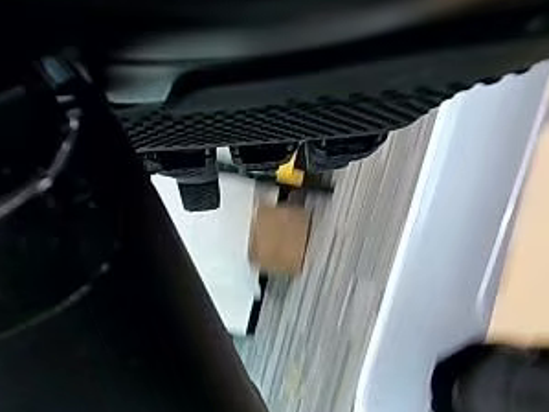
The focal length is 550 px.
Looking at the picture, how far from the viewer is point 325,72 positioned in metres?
0.07

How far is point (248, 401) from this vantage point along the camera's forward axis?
0.07 metres

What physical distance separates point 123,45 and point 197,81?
0.01 metres

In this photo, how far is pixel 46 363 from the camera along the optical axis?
0.06 m

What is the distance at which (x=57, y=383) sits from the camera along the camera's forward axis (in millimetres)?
57

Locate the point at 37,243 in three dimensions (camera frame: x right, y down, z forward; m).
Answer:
(-0.024, 0.004, 0.054)

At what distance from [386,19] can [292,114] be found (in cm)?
2.2

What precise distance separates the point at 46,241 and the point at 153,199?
14 mm

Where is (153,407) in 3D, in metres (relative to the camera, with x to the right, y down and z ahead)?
(-0.014, 0.023, 0.061)

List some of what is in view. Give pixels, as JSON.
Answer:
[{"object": "box wall", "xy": [408, 348]}]

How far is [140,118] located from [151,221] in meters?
0.02

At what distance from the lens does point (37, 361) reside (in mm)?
56

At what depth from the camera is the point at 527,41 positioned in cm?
6.9

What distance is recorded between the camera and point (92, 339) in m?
0.06

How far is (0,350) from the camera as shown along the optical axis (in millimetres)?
56
